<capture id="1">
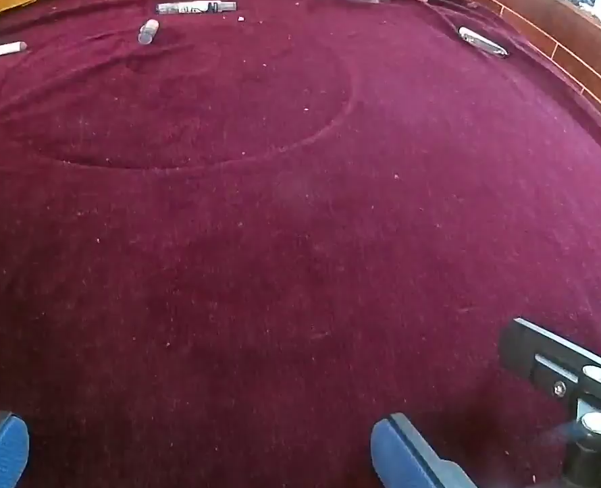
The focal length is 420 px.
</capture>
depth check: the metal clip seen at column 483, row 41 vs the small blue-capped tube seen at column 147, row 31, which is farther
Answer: the metal clip
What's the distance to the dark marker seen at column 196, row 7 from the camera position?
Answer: roughly 31.5 cm
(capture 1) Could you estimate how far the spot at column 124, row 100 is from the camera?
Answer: roughly 21.1 cm
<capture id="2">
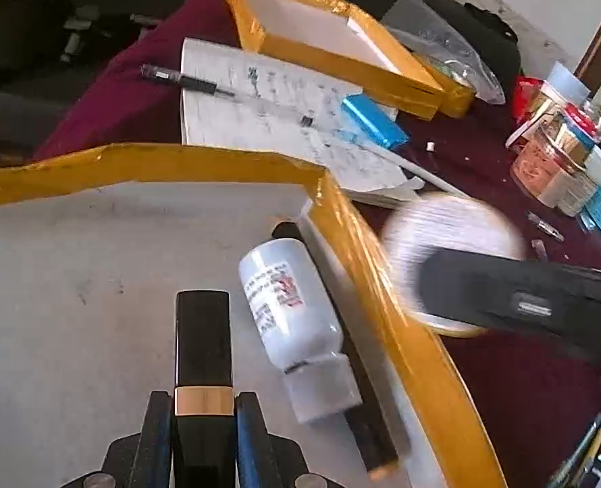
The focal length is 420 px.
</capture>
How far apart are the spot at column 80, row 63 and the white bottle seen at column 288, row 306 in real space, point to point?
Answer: roughly 110.9 cm
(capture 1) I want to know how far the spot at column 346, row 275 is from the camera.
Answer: roughly 15.9 cm
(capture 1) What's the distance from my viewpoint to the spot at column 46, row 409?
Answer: roughly 10.3 cm
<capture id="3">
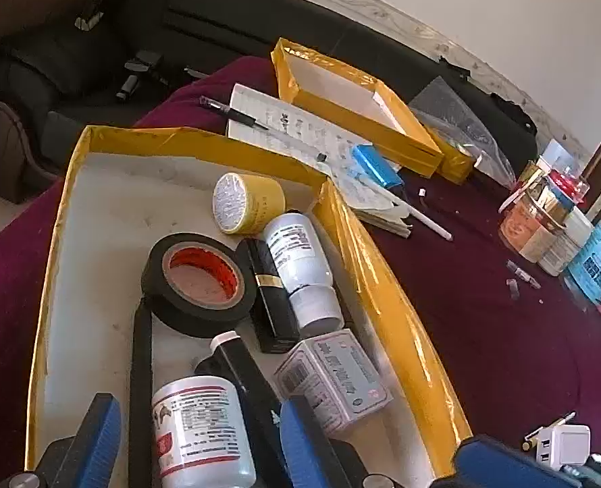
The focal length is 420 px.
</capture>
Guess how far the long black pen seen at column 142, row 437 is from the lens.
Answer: roughly 14.2 cm
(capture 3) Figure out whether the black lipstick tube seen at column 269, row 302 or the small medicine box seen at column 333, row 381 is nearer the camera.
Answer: the small medicine box
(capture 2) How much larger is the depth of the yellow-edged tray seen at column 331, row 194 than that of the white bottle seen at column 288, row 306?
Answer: roughly 5.6 cm
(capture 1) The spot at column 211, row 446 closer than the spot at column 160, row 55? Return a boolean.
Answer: true
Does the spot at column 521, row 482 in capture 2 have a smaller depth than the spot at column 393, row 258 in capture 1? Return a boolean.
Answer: false
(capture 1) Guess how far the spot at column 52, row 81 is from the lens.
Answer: roughly 22.0 cm
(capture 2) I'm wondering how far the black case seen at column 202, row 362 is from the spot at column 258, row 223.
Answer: roughly 12.5 cm
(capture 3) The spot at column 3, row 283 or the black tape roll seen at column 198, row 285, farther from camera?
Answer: the black tape roll seen at column 198, row 285
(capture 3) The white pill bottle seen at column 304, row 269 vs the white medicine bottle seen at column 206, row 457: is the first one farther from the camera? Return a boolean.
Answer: true
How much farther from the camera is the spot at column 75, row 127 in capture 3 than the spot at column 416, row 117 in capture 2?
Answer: 51.9 cm
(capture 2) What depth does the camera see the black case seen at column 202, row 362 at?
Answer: roughly 11.0 cm
